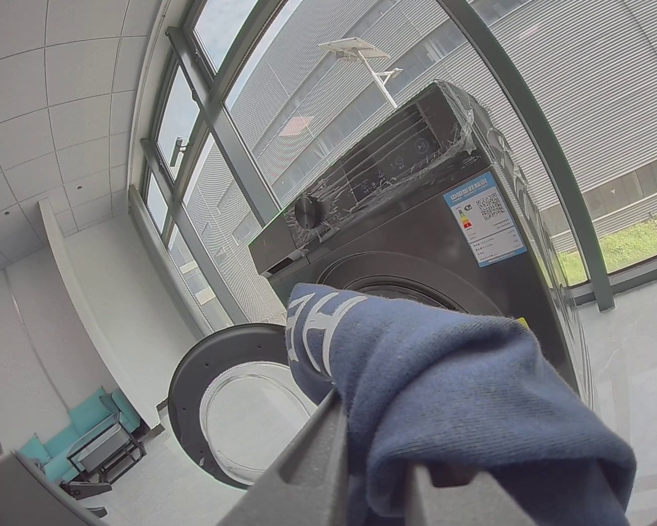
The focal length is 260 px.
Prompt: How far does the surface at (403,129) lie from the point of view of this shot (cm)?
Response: about 29.8 cm

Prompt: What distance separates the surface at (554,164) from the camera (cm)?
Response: about 61.0 cm

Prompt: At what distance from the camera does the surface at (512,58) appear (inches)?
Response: about 24.1 in

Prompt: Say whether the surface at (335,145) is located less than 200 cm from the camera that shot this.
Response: yes

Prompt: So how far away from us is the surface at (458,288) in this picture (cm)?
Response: about 35.6 cm

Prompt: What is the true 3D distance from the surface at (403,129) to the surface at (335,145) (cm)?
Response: about 109.6 cm

